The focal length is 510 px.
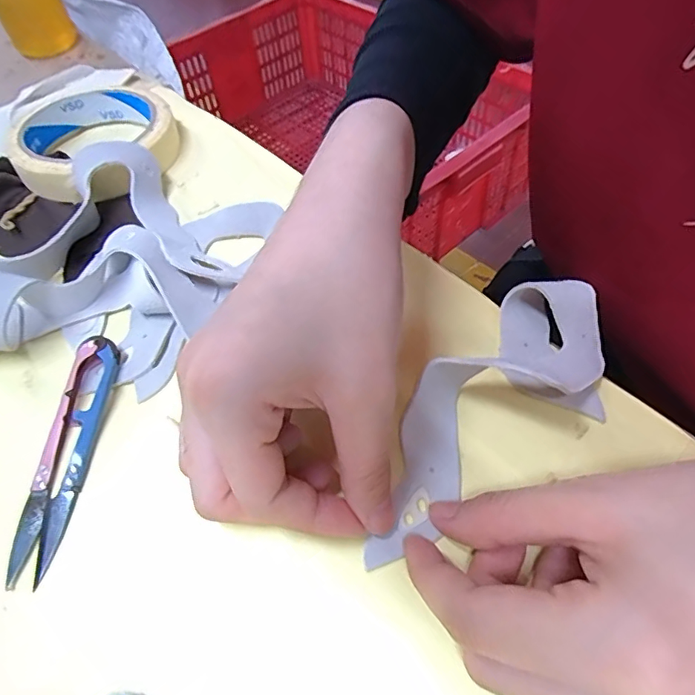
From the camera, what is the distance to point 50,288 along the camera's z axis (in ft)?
0.77

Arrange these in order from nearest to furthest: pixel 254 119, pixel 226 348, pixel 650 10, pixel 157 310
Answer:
pixel 226 348 < pixel 650 10 < pixel 157 310 < pixel 254 119

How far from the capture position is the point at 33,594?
182mm

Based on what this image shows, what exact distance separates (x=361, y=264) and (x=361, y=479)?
0.07 meters

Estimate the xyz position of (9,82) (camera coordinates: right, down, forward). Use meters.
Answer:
(-0.284, -0.223, 0.426)

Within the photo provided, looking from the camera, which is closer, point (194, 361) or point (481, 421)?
point (194, 361)

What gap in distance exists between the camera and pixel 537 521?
15.7 centimetres

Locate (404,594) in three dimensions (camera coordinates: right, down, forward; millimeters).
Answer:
(20, 87, 178)

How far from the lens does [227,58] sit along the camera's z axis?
96.5 centimetres

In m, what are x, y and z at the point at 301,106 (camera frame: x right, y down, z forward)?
(-0.096, -0.509, 1.074)

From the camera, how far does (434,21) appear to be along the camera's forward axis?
27.4 centimetres

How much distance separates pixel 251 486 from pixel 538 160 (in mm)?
215

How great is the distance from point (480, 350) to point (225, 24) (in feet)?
3.11

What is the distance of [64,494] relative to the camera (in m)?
0.20

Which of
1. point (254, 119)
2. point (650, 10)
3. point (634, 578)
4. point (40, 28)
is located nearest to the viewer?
point (634, 578)

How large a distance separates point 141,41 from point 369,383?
2.407 ft

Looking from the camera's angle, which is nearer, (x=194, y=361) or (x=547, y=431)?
(x=194, y=361)

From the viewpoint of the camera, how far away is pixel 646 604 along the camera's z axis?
0.393 feet

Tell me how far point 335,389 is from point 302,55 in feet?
3.58

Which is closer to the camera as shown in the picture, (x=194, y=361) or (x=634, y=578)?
(x=634, y=578)

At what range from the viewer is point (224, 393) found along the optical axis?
0.15 m

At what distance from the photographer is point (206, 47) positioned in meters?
0.92

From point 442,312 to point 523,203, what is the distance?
0.67 m
